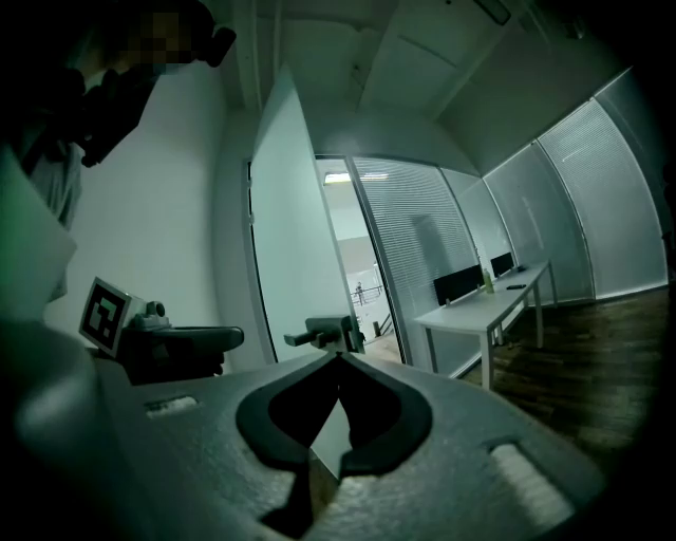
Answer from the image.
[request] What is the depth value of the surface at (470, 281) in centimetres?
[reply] 131.7 centimetres.
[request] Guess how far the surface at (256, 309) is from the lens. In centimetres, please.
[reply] 89.9 centimetres.
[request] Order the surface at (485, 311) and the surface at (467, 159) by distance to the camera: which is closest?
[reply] The surface at (485, 311).
